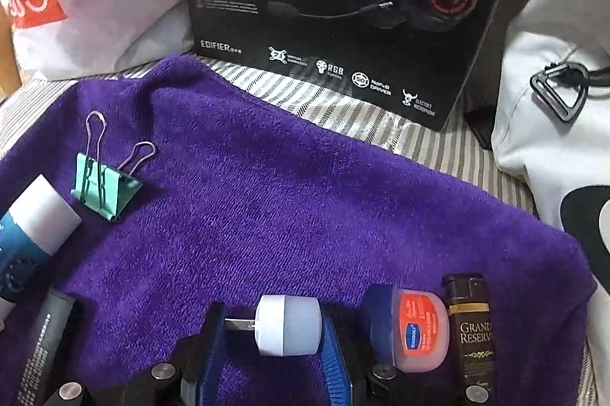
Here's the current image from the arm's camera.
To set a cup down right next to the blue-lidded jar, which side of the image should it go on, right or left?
right
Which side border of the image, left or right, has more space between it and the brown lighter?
left
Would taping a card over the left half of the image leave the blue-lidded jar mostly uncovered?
yes
